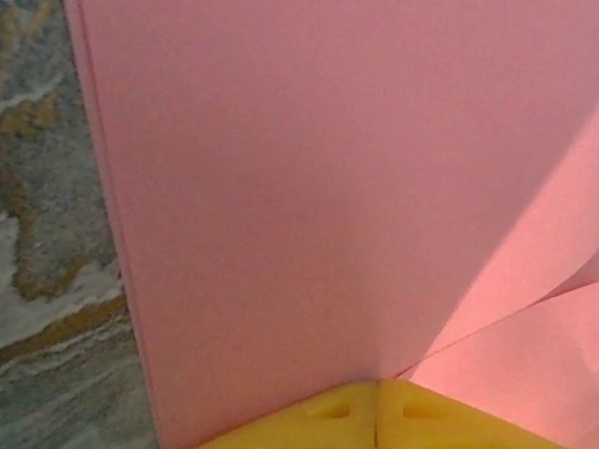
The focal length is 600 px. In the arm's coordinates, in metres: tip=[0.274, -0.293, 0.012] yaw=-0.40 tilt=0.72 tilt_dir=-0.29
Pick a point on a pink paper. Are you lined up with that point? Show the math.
Pink paper: at (543, 370)
Going straight down, the gripper lands at: (366, 411)
Error right in the picture ~ 0.050 m
Error up in the picture ~ -0.017 m (as if seen from straight overhead; perspective puts the point's pixel above the landing spot)
Picture right, in the arm's axes = (cos(yaw), sin(yaw)) = (cos(-0.40), sin(-0.40)) = (0.921, -0.389)
Picture up, in the arm's axes = (-sin(yaw), cos(yaw)) = (0.389, 0.921)
Move = error right * picture right + error up * picture up = 0.050 * (0.921, -0.389) + (-0.017) * (0.389, 0.921) = (0.039, -0.035) m
Goal = tip + move = (0.274, -0.293) + (0.039, -0.035) = (0.313, -0.328) m
Length of the move = sqrt(0.039**2 + (-0.035)**2) = 0.052 m
Lined up (within 0.02 m)? 0.052 >= 0.02, so no
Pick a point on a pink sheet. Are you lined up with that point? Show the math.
Pink sheet: at (359, 34)
Going straight down, the gripper lands at: (366, 411)
Error right in the picture ~ -0.002 m
Error up in the picture ~ 0.058 m
Picture right, in the arm's axes = (cos(yaw), sin(yaw)) = (cos(-0.40), sin(-0.40)) = (0.921, -0.389)
Picture up, in the arm's axes = (-sin(yaw), cos(yaw)) = (0.389, 0.921)
Move = error right * picture right + error up * picture up = -0.002 * (0.921, -0.389) + 0.058 * (0.389, 0.921) = (0.021, 0.054) m
Goal = tip + move = (0.274, -0.293) + (0.021, 0.054) = (0.295, -0.239) m
Length of the move = sqrt(0.021**2 + 0.054**2) = 0.058 m
Lined up (within 0.02 m)? 0.058 >= 0.02, so no
